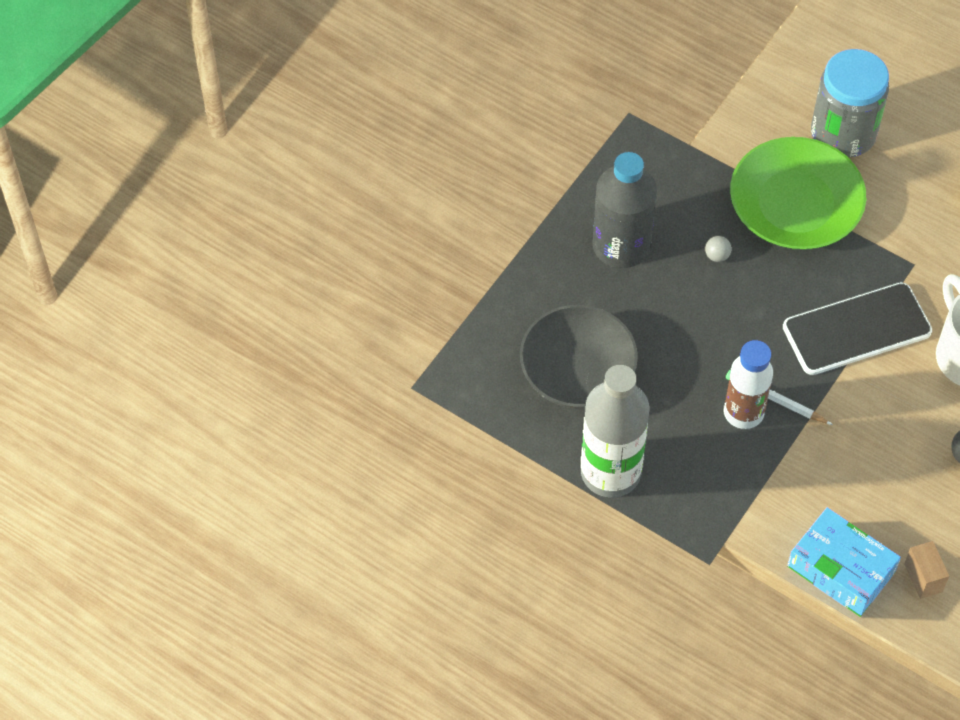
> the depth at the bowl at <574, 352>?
~2.38 meters
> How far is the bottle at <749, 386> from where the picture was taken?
~2.27 meters
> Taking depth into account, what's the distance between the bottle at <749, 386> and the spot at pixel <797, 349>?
~0.14 meters
